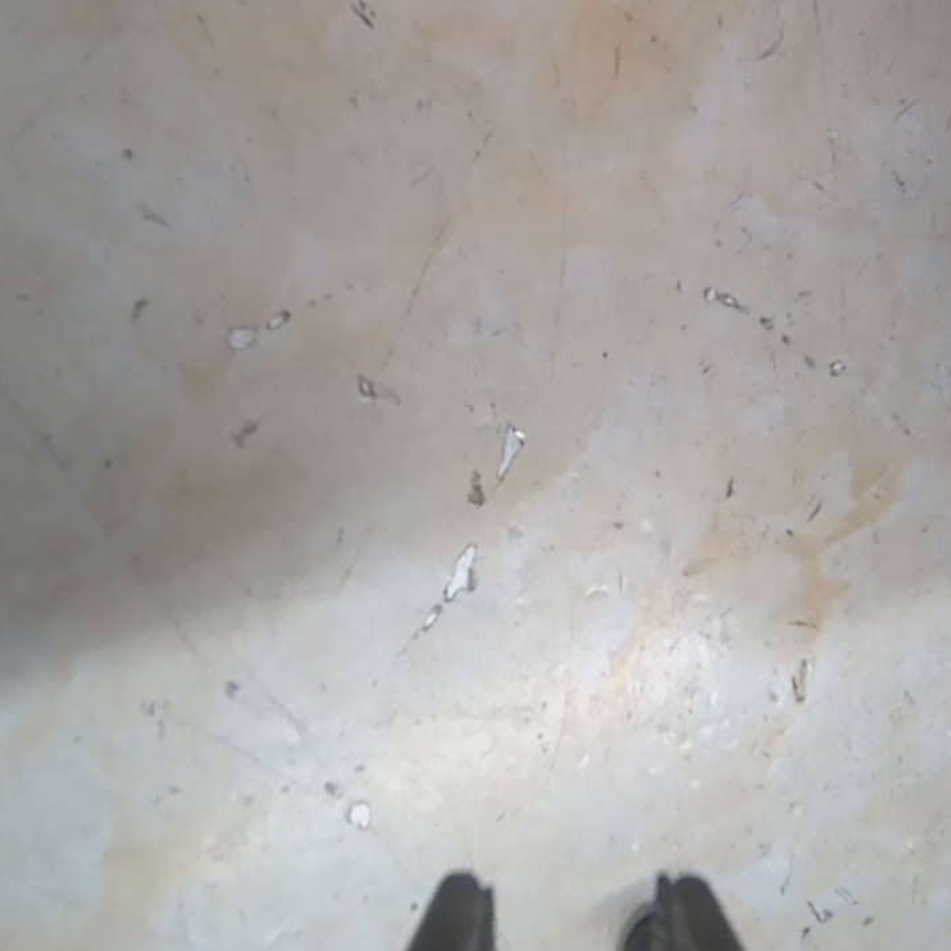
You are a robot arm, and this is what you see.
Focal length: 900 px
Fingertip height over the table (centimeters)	6.3
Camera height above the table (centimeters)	14.7
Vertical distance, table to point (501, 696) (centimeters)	0.0
